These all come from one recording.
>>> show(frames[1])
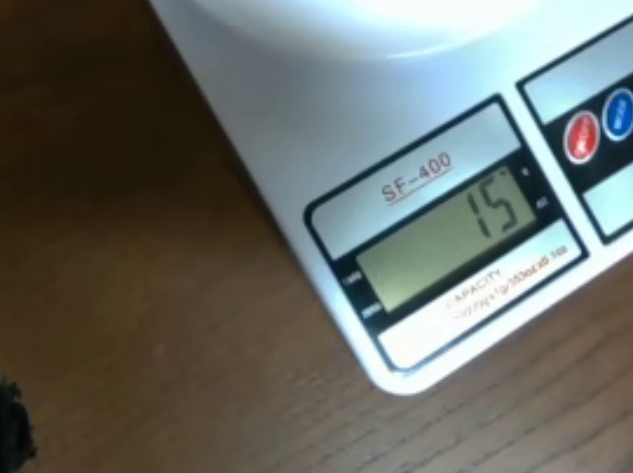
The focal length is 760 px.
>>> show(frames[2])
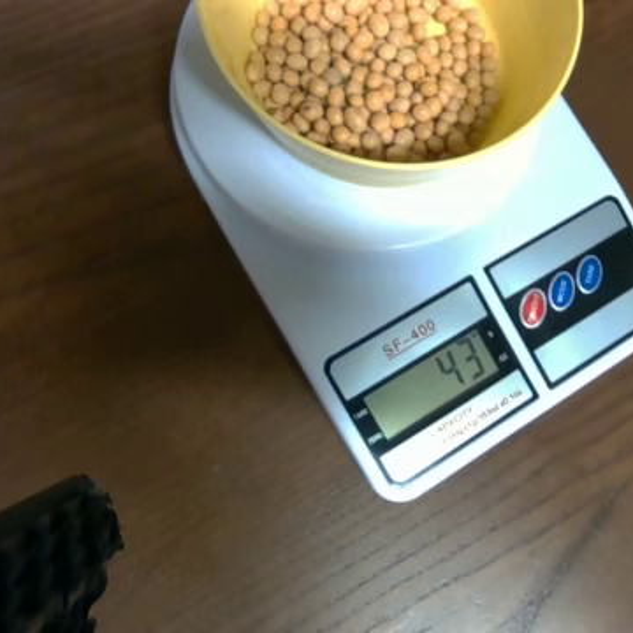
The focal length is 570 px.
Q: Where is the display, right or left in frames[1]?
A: Right.
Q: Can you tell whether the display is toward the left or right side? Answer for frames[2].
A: Right.
